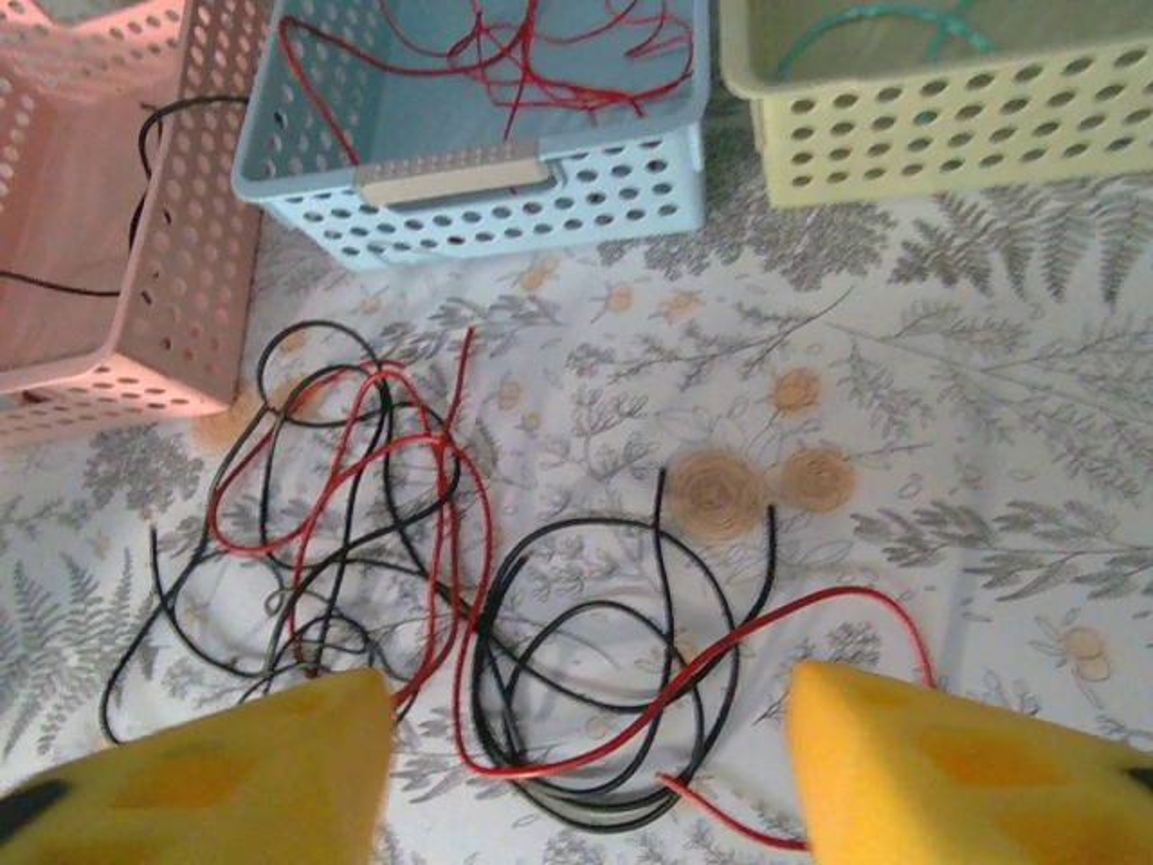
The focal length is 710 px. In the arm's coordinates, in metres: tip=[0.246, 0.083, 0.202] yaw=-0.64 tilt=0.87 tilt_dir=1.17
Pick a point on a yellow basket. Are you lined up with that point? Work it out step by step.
Yellow basket: pixel (867, 121)
Spot straight below the gripper: (724, 713)
Offset right in the image ≈ 0.080 m
Offset up in the image ≈ 0.206 m
Image right, in the arm's axes = (cos(yaw), sin(yaw)) = (cos(-0.64), sin(-0.64)) = (0.802, -0.597)
Image up, in the arm's axes = (-sin(yaw), cos(yaw)) = (0.597, 0.802)
Move = offset right · image right + offset up · image up = 0.080 · (0.802, -0.597) + 0.206 · (0.597, 0.802) = (0.187, 0.117) m
New position = tip + move = (0.246, 0.083) + (0.187, 0.117) = (0.433, 0.200) m
Length of the move = √(0.187² + 0.117²) = 0.221 m
Lined up (within 0.02 m)? 0.221 ≥ 0.02, so no
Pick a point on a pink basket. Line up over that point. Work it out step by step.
Pink basket: pixel (146, 355)
Spot straight below the gripper: (724, 713)
Offset right in the image ≈ -0.233 m
Offset up in the image ≈ 0.153 m
Image right, in the arm's axes = (cos(yaw), sin(yaw)) = (cos(-0.64), sin(-0.64)) = (0.802, -0.597)
Image up, in the arm's axes = (-sin(yaw), cos(yaw)) = (0.597, 0.802)
Move = offset right · image right + offset up · image up = -0.233 · (0.802, -0.597) + 0.153 · (0.597, 0.802) = (-0.096, 0.262) m
New position = tip + move = (0.246, 0.083) + (-0.096, 0.262) = (0.150, 0.345) m
Length of the move = √((-0.096)² + 0.262²) = 0.279 m
Lined up to begin with (within 0.02 m)? 0.279 ≥ 0.02, so no
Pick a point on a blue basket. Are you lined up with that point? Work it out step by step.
Blue basket: pixel (618, 179)
Spot straight below the gripper: (724, 713)
Offset right in the image ≈ -0.018 m
Offset up in the image ≈ 0.206 m
Image right, in the arm's axes = (cos(yaw), sin(yaw)) = (cos(-0.64), sin(-0.64)) = (0.802, -0.597)
Image up, in the arm's axes = (-sin(yaw), cos(yaw)) = (0.597, 0.802)
Move = offset right · image right + offset up · image up = -0.018 · (0.802, -0.597) + 0.206 · (0.597, 0.802) = (0.109, 0.176) m
New position = tip + move = (0.246, 0.083) + (0.109, 0.176) = (0.355, 0.259) m
Length of the move = √(0.109² + 0.176²) = 0.207 m
Lined up (within 0.02 m)? 0.207 ≥ 0.02, so no
